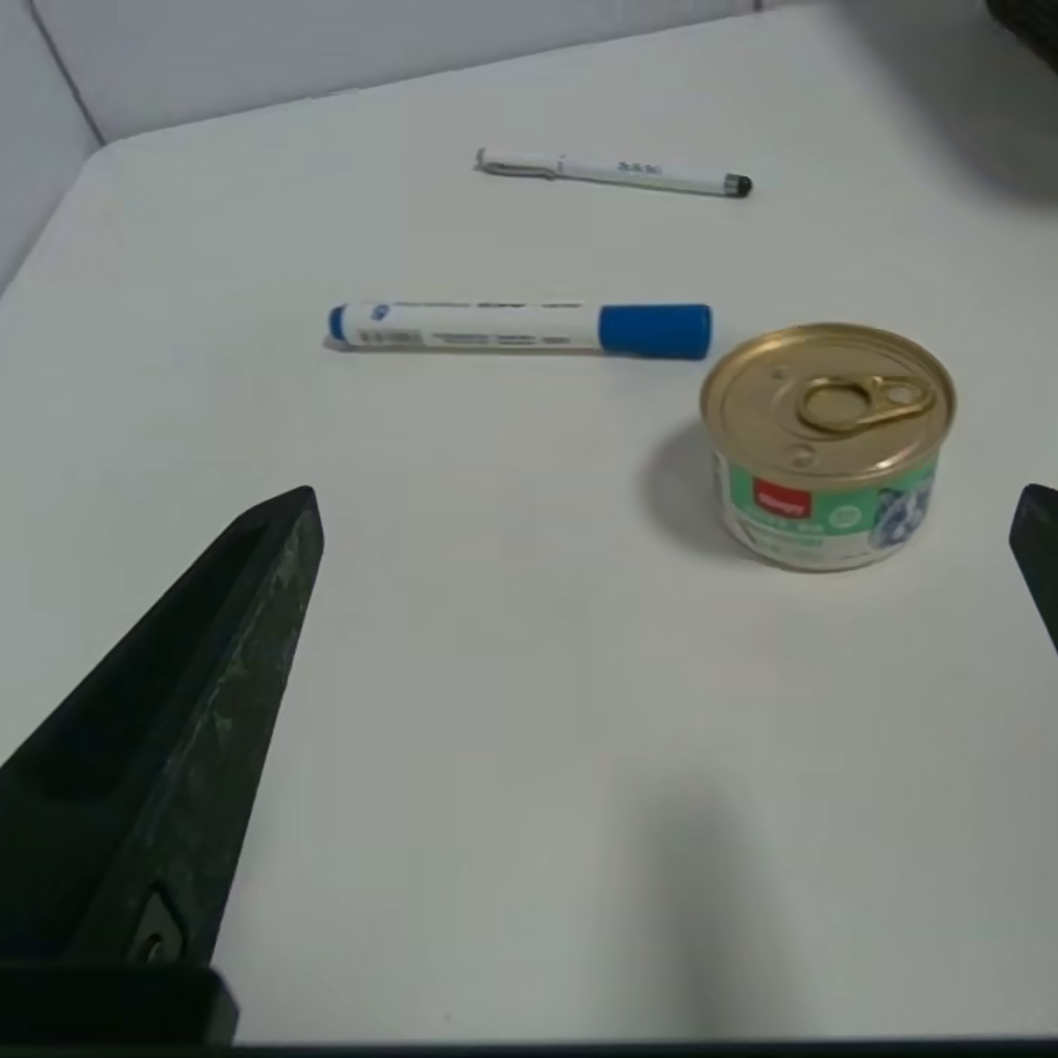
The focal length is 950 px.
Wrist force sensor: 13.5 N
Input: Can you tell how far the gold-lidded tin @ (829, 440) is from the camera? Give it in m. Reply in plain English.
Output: The picture puts the gold-lidded tin @ (829, 440) at a depth of 0.240 meters.
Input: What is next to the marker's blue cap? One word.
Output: Can
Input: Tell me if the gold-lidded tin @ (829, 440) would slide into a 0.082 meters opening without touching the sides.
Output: yes
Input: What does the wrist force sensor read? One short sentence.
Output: The wrist force sensor reads 13.5 N.
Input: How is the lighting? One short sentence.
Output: The lighting is dim, with soft shadows.
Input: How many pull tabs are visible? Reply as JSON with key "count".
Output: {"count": 1}
